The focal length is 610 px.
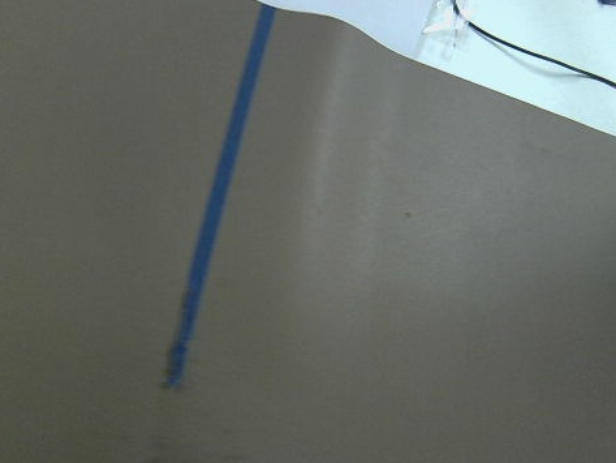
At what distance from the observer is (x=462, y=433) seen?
380 mm

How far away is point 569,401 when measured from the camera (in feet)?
1.308

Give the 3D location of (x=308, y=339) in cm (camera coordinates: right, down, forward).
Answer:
(0.0, 6.8, 38.1)

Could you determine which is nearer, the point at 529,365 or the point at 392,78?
the point at 529,365

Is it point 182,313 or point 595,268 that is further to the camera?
point 595,268

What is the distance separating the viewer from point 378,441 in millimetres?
369

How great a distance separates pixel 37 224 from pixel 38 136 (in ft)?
0.198

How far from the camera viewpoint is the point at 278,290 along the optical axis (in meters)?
0.387

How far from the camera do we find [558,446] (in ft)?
1.273

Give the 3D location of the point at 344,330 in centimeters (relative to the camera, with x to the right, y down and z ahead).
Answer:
(2.3, 6.3, 38.7)

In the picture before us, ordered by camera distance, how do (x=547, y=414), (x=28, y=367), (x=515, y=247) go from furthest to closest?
(x=515, y=247)
(x=547, y=414)
(x=28, y=367)

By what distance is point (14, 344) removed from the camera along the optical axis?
0.350 meters

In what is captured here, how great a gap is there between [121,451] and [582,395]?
0.959ft

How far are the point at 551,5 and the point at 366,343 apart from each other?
18.05 inches

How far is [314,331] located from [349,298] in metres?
0.032

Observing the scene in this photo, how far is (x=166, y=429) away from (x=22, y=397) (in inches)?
3.24

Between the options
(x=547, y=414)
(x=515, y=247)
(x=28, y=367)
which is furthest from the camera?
(x=515, y=247)

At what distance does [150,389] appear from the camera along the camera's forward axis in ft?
1.166

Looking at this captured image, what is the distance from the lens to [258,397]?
0.365 meters

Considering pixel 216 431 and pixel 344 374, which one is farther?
pixel 344 374

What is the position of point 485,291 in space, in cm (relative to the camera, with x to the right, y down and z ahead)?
(12.0, 4.1, 41.3)

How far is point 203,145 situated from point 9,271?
0.470 ft

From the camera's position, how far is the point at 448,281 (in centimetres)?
41.0
